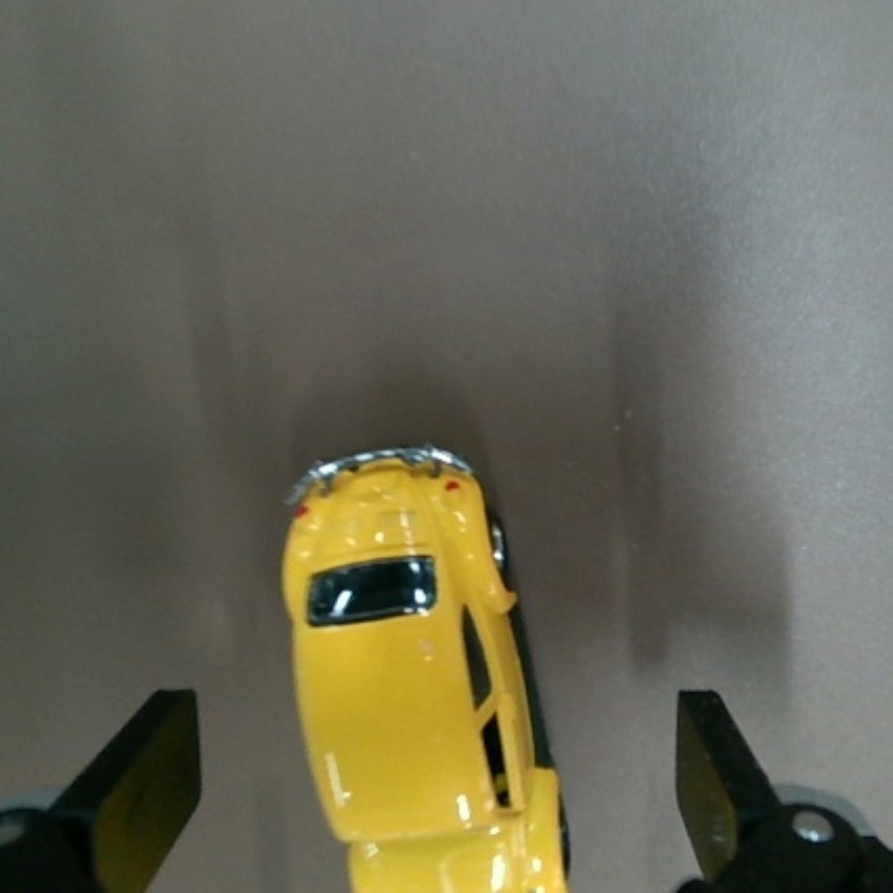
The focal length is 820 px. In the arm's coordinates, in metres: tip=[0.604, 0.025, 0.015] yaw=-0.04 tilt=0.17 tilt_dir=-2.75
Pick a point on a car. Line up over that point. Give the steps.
Car: pixel (416, 694)
Spot straight below the gripper: (439, 706)
Offset right in the image ~ 0.002 m
Offset up in the image ~ 0.017 m
Image right, in the arm's axes = (cos(yaw), sin(yaw)) = (cos(-0.04), sin(-0.04)) = (0.999, -0.040)
Image up, in the arm's axes = (-sin(yaw), cos(yaw)) = (0.040, 0.999)
Move = offset right * image right + offset up * image up = 0.002 * (0.999, -0.040) + 0.017 * (0.040, 0.999) = (0.003, 0.017) m
Target = tip + move = (0.604, 0.025) + (0.003, 0.017) = (0.607, 0.042) m
Length of the move = sqrt(0.003**2 + 0.017**2) = 0.017 m
Lined up already (within 0.02 m)? 0.017 < 0.02, so yes
